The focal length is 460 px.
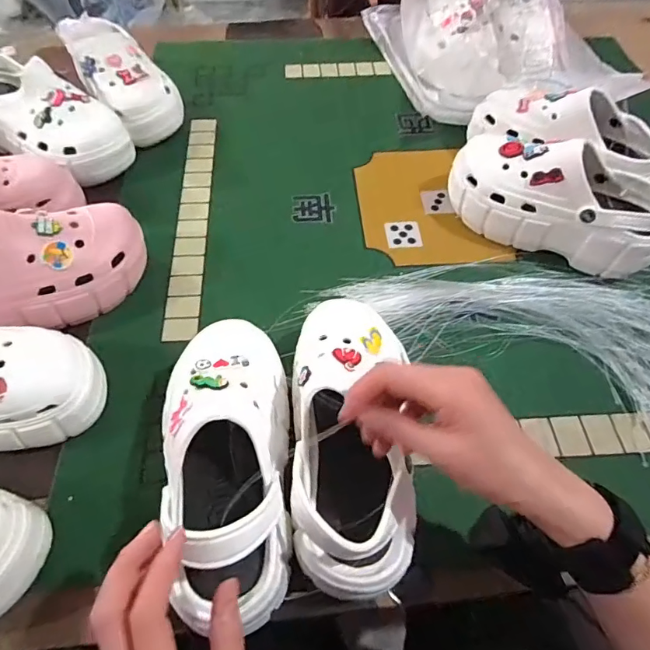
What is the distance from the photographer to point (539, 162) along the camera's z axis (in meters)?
0.527

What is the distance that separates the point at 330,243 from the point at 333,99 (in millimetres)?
311

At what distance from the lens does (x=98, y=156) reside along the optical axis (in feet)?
2.009

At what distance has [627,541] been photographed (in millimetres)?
271

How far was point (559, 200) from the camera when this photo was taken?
1.725 feet

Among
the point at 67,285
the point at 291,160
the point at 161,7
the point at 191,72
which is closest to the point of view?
the point at 67,285

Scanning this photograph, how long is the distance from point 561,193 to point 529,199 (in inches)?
1.31

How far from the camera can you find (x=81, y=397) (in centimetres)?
42.0

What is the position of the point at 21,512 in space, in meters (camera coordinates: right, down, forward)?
(-0.242, 0.149, 0.365)

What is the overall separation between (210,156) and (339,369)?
1.483ft

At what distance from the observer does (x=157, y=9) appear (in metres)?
1.077

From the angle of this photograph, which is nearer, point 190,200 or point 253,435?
point 253,435

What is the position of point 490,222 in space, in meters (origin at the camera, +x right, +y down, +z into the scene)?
(0.204, -0.126, 0.577)

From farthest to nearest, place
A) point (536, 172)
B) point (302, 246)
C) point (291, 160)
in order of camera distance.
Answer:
point (291, 160)
point (302, 246)
point (536, 172)

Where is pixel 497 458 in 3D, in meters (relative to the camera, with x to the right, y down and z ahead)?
(0.100, 0.077, 0.270)

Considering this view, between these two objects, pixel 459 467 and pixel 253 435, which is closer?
pixel 459 467

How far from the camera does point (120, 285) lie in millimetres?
509

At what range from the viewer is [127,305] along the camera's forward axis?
531 millimetres

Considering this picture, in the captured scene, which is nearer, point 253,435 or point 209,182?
point 253,435

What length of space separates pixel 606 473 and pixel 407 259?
0.309m

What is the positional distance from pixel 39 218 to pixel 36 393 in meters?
0.193

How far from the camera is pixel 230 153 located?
68.9 centimetres

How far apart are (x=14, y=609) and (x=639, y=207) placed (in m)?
0.743
